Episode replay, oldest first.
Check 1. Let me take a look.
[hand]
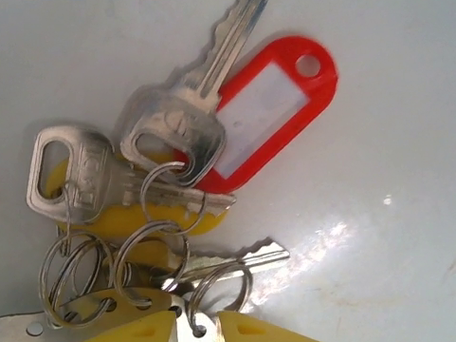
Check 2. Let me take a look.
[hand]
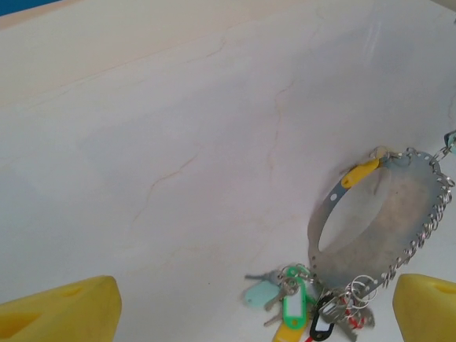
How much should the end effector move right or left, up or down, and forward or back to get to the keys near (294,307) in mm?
40 mm right, then 177 mm down, then 150 mm forward.

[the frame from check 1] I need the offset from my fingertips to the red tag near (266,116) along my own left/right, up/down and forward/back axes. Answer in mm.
19 mm right, then 46 mm up, then 30 mm forward.

